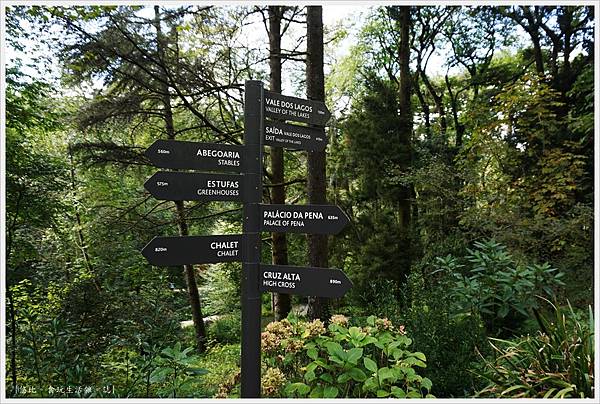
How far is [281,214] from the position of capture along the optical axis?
8.54 feet

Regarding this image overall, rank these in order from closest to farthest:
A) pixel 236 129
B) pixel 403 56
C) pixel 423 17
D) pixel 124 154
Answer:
1. pixel 124 154
2. pixel 236 129
3. pixel 403 56
4. pixel 423 17

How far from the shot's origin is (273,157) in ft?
23.8

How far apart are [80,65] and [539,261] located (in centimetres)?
756

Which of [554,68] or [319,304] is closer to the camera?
[319,304]

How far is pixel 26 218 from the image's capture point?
609cm

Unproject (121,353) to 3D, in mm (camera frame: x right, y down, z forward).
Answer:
(-2087, 1772, 4828)

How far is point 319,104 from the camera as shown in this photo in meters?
2.92

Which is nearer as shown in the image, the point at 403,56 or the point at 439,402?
the point at 439,402

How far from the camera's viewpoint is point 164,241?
2.44 metres

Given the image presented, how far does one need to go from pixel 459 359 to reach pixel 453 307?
3.01 ft

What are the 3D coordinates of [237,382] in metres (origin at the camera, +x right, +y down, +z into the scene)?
(-0.52, 1.49, 3.41)

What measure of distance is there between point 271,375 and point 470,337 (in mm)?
2040

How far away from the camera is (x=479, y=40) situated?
42.3 feet

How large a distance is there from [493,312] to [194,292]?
588 cm

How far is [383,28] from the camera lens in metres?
14.1

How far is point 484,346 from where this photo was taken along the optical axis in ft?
13.3

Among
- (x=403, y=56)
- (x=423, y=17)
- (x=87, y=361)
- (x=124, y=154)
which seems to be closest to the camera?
(x=87, y=361)

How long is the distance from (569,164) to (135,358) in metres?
7.16

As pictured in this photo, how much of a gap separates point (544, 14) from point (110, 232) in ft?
33.6

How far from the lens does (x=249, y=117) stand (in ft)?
8.48

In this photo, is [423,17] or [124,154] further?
[423,17]

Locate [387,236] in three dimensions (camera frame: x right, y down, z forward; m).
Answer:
(1.87, 0.74, 8.84)
